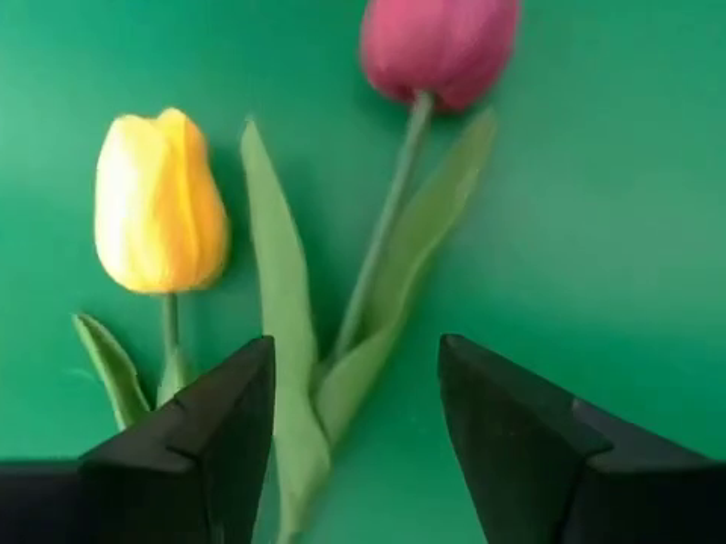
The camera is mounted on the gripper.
1. What horizontal direction, left or right, takes the yellow tulip at pixel (159, 203) to the dark red tulip at pixel (436, 44) in this picture?
right
2. In image coordinates, must the dark red tulip at pixel (436, 44) move up or down to reach the yellow tulip at pixel (159, 203)?
down
